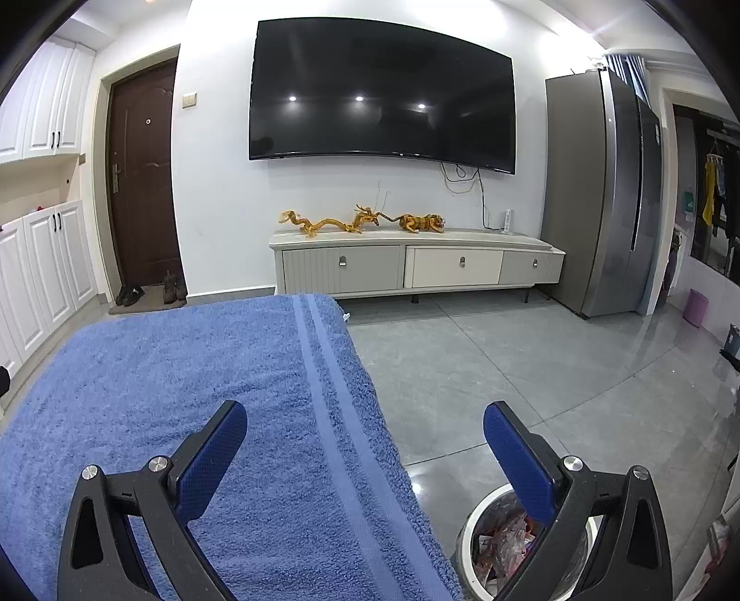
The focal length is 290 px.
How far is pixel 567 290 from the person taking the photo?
5.259 ft

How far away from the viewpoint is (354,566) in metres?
0.14

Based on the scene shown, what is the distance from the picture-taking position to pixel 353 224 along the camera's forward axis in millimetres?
1414

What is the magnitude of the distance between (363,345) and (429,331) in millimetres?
342

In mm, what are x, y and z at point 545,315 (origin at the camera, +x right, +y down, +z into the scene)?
(1141, -37, 1544)

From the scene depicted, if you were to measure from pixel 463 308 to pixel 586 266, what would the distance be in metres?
0.93

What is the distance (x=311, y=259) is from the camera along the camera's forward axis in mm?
1260

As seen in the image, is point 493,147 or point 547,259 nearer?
point 493,147

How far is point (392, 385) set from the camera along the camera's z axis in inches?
39.50

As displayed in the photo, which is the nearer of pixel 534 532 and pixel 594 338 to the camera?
pixel 534 532

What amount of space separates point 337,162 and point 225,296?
39.01 inches

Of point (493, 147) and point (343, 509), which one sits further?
point (493, 147)

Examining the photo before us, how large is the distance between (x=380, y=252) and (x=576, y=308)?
139.7cm

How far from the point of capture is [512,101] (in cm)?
121.6

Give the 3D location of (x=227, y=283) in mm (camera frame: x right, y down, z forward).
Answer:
(-800, -226, 1513)

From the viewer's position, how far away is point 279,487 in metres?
0.19

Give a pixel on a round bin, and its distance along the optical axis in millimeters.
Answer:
(467,545), 287 millimeters

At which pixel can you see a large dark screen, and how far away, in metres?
(379, 96), 1.128 metres

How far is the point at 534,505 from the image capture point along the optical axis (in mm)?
60
